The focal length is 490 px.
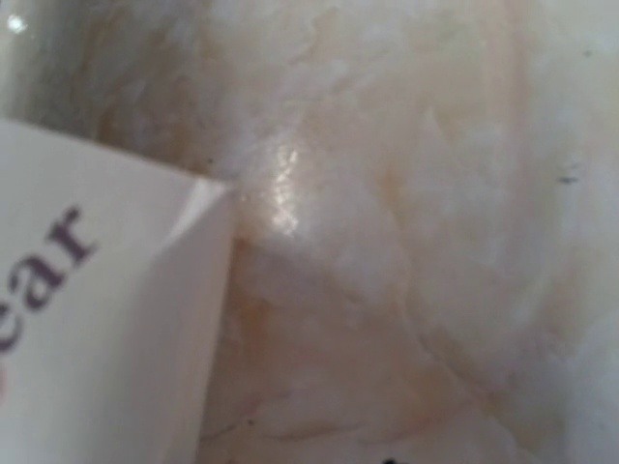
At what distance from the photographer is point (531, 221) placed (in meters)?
0.12

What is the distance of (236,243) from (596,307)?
10.7cm

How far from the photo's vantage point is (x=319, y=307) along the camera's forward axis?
143mm

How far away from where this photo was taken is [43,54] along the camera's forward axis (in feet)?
0.80

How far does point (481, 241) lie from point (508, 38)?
0.196 feet

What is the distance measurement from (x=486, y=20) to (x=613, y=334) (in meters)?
0.09

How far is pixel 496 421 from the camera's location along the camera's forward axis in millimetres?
114

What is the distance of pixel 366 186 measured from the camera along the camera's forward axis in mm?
143

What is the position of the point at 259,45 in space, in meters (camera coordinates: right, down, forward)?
(-0.016, -0.067, 0.171)

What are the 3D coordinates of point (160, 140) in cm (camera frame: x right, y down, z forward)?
(-5.6, -3.6, 18.6)

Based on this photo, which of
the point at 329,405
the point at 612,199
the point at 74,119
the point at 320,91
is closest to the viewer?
the point at 612,199

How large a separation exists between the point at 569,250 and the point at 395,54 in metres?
0.08

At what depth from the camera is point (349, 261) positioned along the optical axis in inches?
5.55

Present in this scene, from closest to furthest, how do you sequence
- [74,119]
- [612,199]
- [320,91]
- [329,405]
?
[612,199]
[329,405]
[320,91]
[74,119]

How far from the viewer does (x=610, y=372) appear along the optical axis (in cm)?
10.4

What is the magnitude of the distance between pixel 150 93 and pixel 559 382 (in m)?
0.18

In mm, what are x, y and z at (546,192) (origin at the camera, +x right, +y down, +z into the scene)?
(62, -10, 119)

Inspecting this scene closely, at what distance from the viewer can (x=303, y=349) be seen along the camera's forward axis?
0.14m

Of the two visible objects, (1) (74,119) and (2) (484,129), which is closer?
(2) (484,129)

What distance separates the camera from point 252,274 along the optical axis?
15.5 centimetres

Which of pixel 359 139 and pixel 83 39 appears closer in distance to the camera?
pixel 359 139

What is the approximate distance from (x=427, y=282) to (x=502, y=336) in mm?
24

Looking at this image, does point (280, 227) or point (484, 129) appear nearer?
point (484, 129)
